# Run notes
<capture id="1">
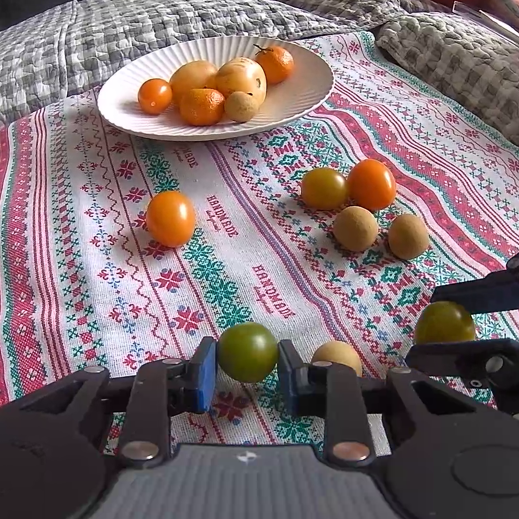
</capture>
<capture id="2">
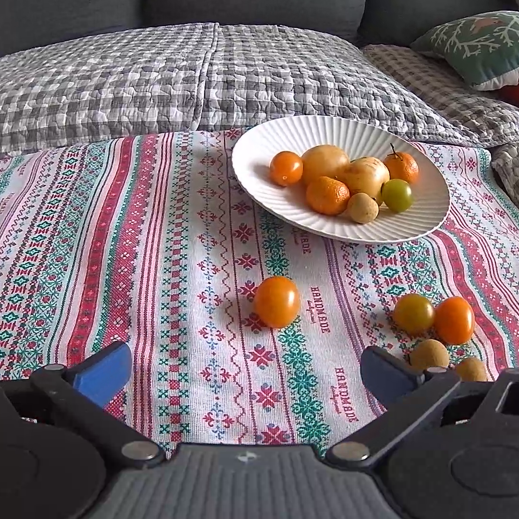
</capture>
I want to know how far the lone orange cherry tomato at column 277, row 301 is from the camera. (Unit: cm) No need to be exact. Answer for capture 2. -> 24
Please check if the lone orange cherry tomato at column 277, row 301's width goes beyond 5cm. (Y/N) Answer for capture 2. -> N.
